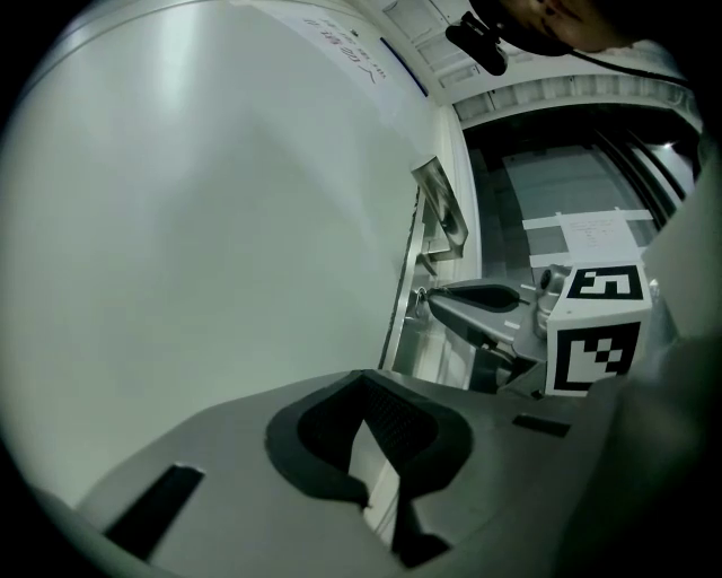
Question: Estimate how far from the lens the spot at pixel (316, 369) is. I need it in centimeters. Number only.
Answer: 11.5

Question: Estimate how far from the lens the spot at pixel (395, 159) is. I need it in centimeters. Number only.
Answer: 20.1

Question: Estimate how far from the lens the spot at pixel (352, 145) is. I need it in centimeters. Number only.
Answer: 14.4

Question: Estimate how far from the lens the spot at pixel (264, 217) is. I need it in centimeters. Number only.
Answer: 9.1

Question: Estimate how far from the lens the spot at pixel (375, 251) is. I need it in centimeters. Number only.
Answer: 16.4

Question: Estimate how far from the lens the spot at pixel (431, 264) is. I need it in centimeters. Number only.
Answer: 21.7

